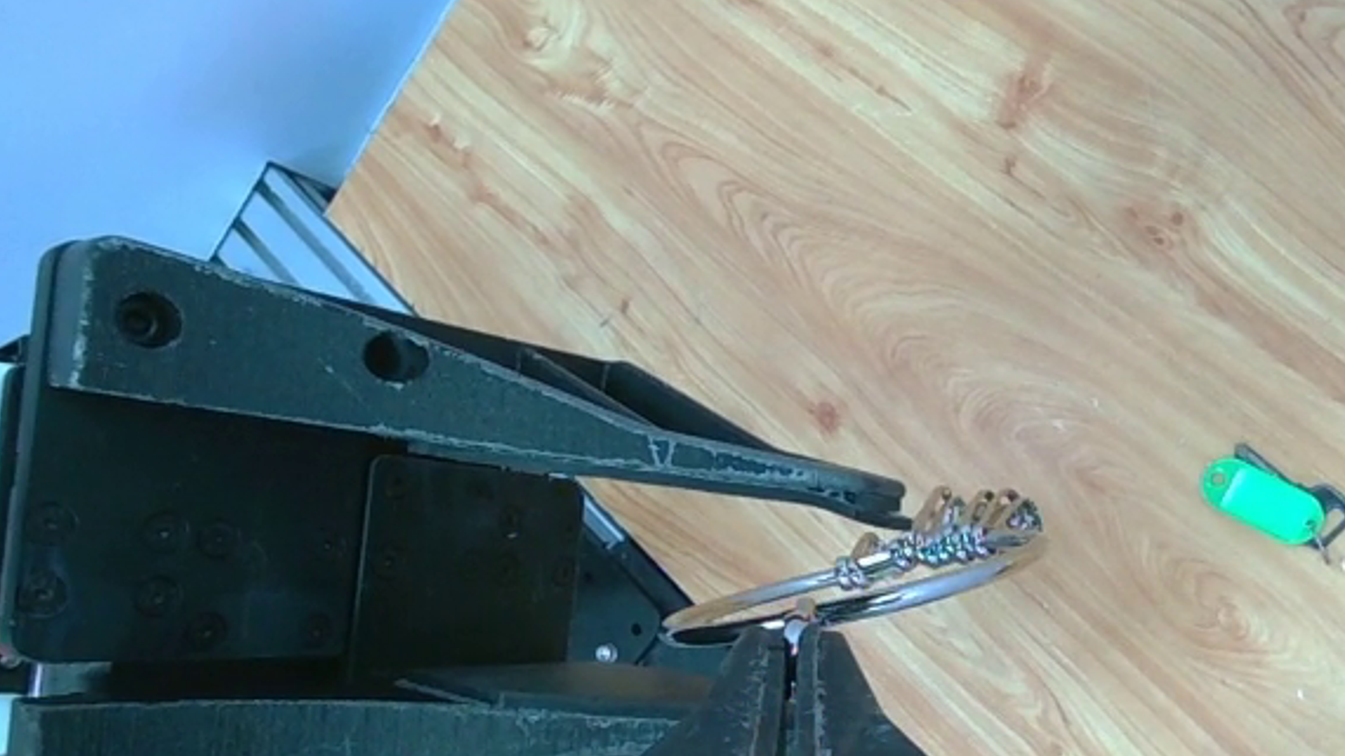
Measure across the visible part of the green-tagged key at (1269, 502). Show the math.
Actual span ≈ 4.9 cm
Endpoints: (1206, 471), (1322, 529)
Span in pixels = √((1322 - 1206)² + (529 - 471)²) = 130 px
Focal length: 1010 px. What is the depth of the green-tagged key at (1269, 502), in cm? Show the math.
Depth = focal length · actual span / span in pixels = 1010 · 4.9 / 130 = 38.1 cm
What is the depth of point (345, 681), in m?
0.173
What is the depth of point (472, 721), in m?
0.156
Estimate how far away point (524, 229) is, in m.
0.564
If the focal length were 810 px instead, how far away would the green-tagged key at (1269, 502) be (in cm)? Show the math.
Depth = focal length · actual span / span in pixels = 810 · 4.9 / 130 = 30.5 cm
